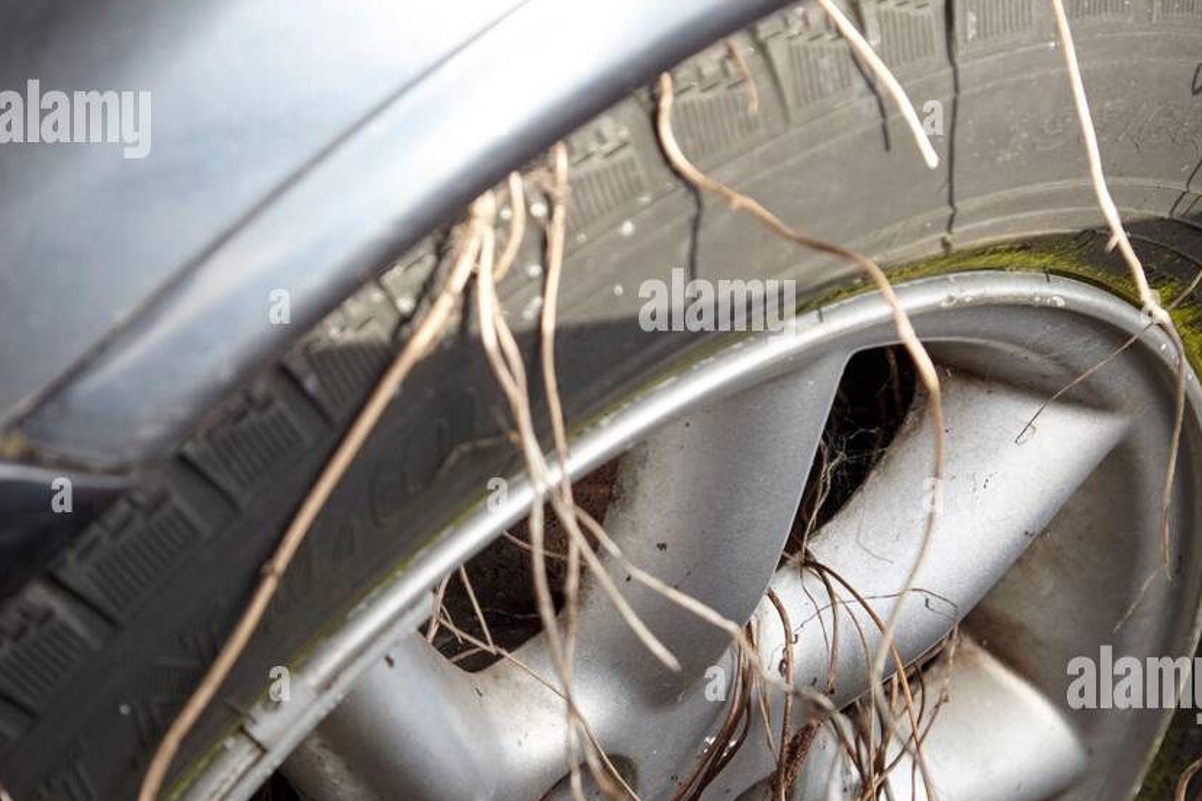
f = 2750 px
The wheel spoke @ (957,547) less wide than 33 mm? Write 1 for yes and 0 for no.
0
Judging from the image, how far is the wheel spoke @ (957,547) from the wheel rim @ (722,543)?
Estimated: 118 mm.
